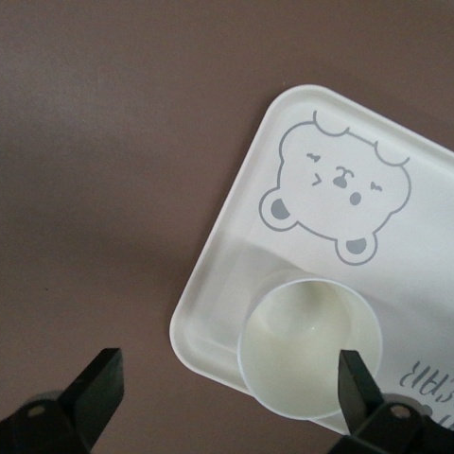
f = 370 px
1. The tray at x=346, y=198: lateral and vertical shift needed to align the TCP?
Right 7.7 centimeters; up 7.7 centimeters.
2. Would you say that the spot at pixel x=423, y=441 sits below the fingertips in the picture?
Yes.
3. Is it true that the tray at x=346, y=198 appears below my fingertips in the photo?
No.
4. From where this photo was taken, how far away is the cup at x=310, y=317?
26.6 centimeters.
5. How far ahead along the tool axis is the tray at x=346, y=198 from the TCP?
10.9 centimeters.
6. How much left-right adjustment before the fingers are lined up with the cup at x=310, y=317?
Right 5.2 centimeters.
